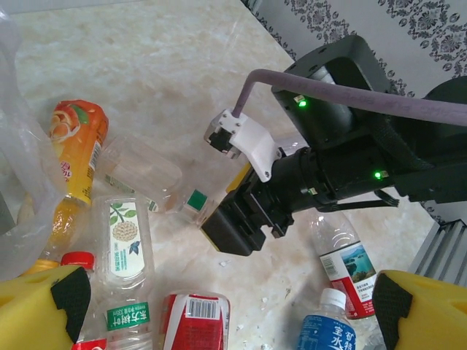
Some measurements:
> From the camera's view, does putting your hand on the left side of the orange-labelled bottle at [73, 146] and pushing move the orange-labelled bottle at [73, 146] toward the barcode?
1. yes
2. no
1
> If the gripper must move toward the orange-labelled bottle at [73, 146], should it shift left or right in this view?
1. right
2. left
2
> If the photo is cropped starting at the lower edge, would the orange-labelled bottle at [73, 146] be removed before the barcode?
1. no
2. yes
1
